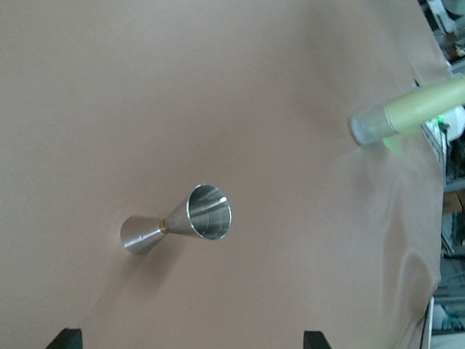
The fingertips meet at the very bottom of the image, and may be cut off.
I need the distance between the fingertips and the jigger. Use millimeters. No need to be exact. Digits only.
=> 174
